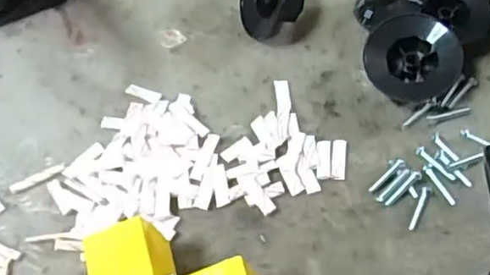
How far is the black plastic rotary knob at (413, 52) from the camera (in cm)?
30.9
